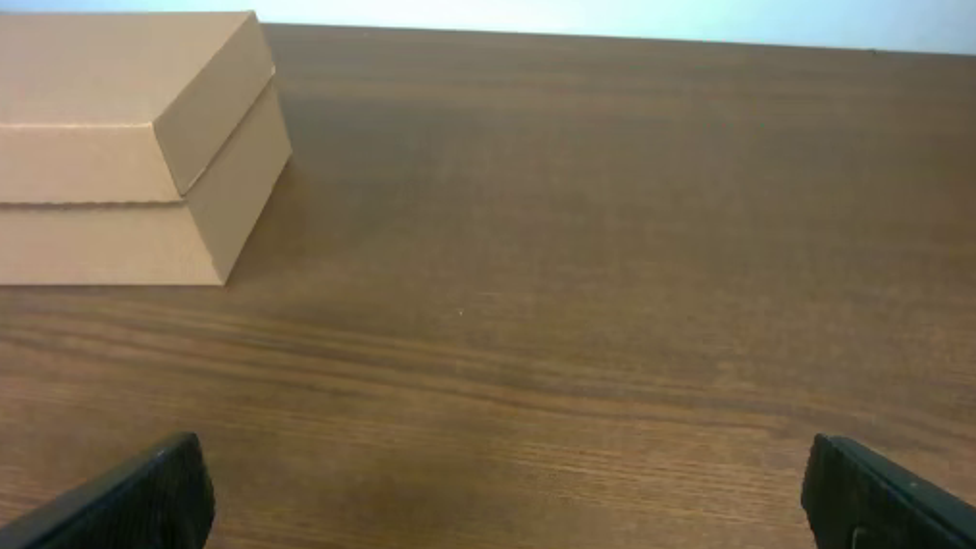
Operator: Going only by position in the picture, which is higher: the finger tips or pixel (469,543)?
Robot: the finger tips
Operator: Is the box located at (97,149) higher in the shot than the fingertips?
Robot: yes
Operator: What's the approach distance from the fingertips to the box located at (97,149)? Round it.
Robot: about 0.19 metres
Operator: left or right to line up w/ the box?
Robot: left
